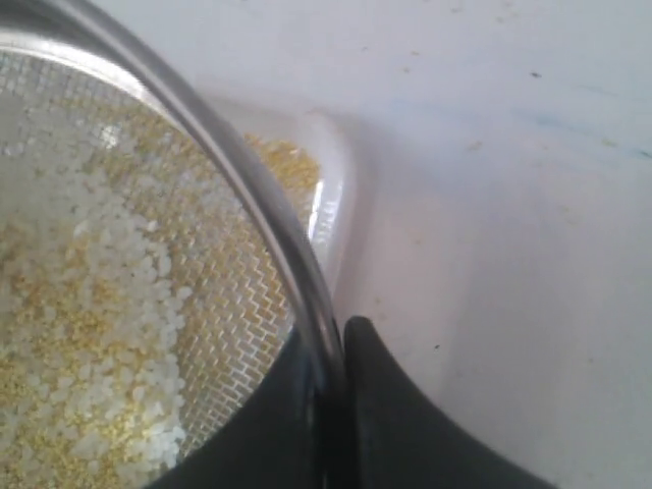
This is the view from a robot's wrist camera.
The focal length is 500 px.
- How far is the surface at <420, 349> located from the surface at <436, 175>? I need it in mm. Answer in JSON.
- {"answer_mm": 64}
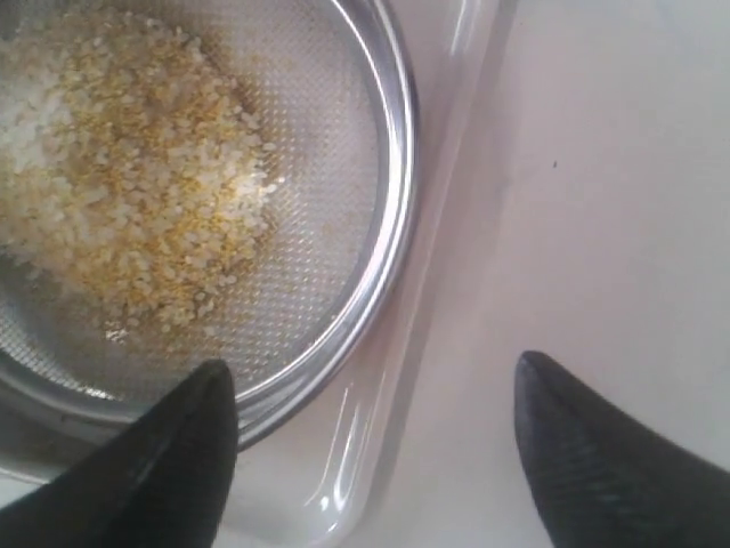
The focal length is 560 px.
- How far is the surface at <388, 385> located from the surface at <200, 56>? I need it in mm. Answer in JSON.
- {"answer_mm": 140}
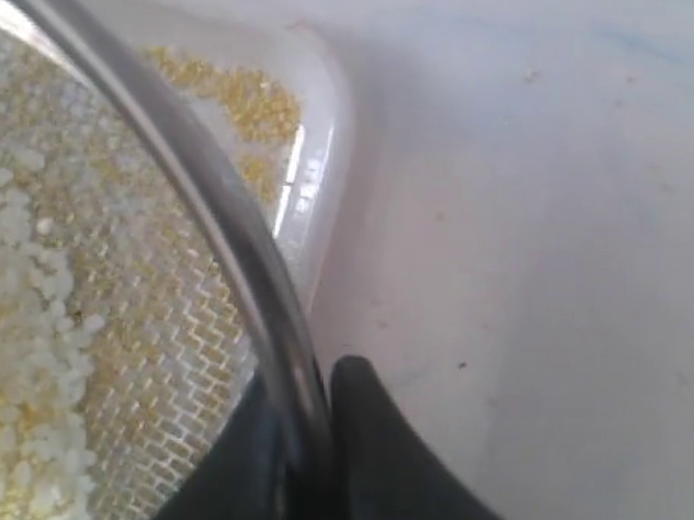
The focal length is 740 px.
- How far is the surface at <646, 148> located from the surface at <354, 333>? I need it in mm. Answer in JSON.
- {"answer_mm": 88}
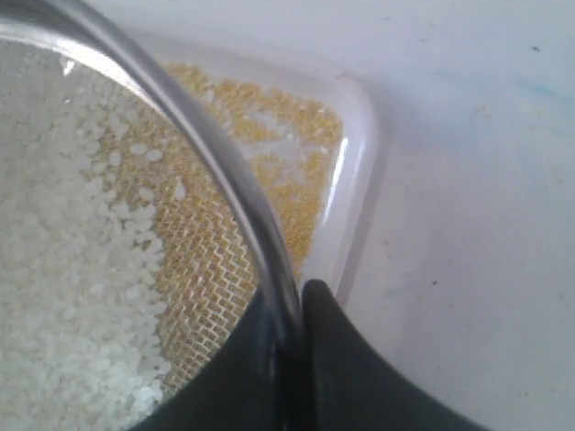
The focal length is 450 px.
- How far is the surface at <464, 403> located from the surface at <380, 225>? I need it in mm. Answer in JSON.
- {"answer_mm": 90}
